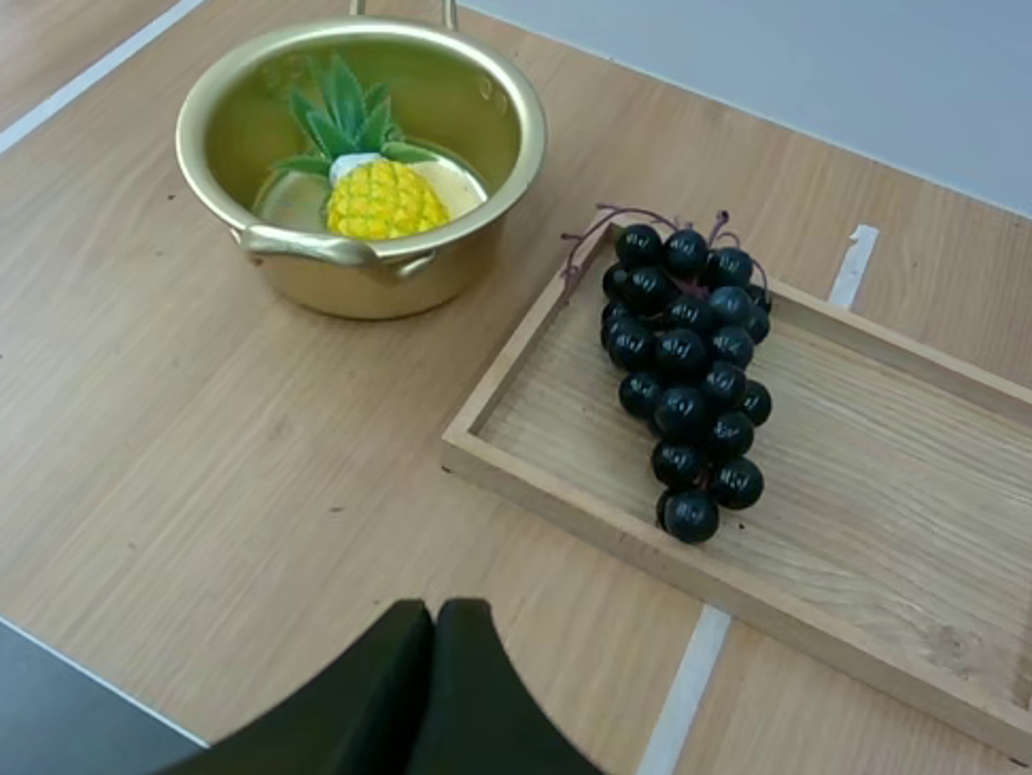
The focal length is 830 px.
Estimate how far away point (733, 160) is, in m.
0.483
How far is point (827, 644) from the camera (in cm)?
31.4
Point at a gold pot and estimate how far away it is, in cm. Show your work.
Pixel: (468, 102)
Endpoints: (280, 30), (470, 281)
Size in the image = √((470 − 280)² + (281 − 30)²) = 315 px
True size ≈ 15.9 cm
Distance from the camera = focal length × true size ÷ size in the image = 830 × 15.9 ÷ 315 = 41.9 cm
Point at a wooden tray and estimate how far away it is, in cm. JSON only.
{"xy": [916, 548], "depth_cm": 34.7}
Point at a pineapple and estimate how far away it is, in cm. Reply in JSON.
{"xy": [383, 198], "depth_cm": 36.6}
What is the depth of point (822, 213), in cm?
46.4
